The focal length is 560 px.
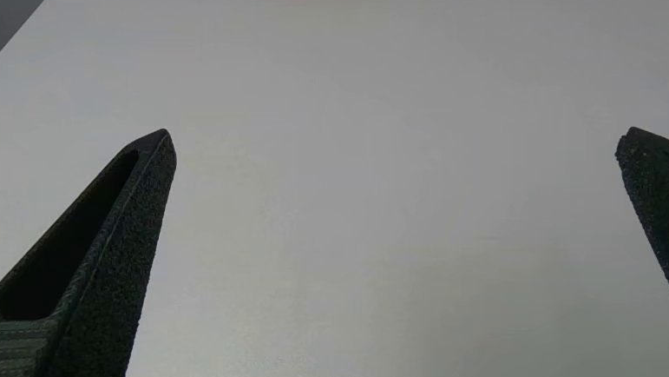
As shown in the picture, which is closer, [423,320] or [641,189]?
[641,189]

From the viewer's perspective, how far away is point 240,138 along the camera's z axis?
32.0 cm

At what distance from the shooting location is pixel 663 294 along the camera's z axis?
0.765ft

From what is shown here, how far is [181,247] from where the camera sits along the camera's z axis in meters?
0.272

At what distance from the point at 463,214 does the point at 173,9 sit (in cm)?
28.2

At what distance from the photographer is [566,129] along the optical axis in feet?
0.997

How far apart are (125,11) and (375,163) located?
9.99 inches

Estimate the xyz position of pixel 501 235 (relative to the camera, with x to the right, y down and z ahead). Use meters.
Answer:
(0.079, 0.022, 0.261)

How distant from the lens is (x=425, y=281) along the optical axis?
0.813ft

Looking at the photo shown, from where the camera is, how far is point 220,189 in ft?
0.964

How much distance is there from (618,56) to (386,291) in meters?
0.225

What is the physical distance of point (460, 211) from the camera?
0.894ft

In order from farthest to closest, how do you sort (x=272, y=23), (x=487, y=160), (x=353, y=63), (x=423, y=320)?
(x=272, y=23) > (x=353, y=63) > (x=487, y=160) > (x=423, y=320)

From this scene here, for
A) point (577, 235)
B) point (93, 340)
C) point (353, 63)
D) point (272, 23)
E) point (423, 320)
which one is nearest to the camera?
point (93, 340)

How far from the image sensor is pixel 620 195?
10.62 inches

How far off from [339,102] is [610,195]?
158 mm

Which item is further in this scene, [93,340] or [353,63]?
[353,63]

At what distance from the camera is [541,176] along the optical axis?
28.3cm

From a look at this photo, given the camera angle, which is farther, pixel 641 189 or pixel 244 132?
pixel 244 132

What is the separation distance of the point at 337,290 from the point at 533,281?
8.6 centimetres

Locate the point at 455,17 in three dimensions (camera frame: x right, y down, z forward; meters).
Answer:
(0.086, -0.121, 0.388)

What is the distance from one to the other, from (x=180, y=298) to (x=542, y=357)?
0.155 m

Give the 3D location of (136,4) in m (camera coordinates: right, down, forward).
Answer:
(-0.153, -0.142, 0.432)
